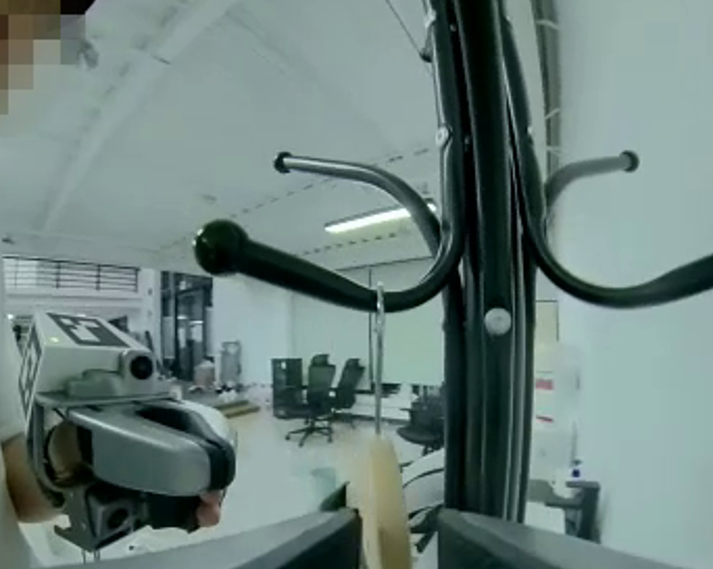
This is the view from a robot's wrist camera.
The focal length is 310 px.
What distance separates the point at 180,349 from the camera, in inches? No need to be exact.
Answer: Around 187 inches.
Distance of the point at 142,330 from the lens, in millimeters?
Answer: Around 4723 millimeters.
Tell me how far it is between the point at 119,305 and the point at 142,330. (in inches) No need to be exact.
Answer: Around 24 inches.
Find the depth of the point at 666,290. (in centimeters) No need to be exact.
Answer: Around 10 centimeters.
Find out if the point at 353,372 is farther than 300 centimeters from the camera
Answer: Yes.
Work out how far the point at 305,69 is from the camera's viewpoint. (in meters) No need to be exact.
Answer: Around 1.79 meters.
